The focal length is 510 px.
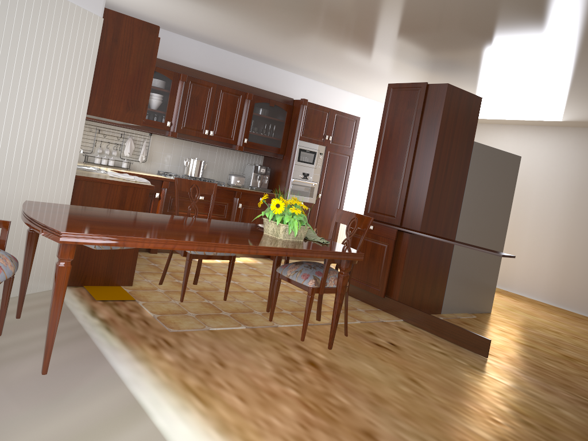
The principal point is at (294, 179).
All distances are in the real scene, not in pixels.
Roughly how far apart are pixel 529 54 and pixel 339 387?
3107 millimetres

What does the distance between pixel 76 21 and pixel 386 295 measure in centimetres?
343

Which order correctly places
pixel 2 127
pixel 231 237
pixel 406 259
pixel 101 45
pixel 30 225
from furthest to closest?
pixel 406 259 > pixel 101 45 > pixel 2 127 > pixel 231 237 > pixel 30 225

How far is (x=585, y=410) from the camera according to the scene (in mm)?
3179

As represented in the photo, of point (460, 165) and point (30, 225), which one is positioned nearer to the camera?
point (30, 225)

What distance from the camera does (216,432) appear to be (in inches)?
83.7

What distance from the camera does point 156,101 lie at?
5348 millimetres

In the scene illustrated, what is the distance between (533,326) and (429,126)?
245cm

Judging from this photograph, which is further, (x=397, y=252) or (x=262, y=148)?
(x=262, y=148)

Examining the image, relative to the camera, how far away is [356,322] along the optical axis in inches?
165

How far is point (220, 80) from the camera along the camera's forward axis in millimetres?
5777

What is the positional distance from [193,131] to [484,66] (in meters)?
3.09

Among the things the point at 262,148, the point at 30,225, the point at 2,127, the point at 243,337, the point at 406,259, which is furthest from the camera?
the point at 262,148

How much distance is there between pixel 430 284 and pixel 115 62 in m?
3.43

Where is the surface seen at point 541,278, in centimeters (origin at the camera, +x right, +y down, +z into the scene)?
(345, 138, 707)

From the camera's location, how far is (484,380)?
3.38 m

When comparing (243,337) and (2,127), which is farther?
(243,337)

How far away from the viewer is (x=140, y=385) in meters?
2.42

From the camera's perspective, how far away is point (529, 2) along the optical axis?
3186 millimetres

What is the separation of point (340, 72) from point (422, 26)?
2.33m

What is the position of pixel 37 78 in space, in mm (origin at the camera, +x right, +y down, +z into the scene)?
(-1599, -629, 3166)

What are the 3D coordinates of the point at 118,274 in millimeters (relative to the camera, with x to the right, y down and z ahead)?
(-1358, 735, 3931)

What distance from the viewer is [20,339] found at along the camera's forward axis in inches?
105
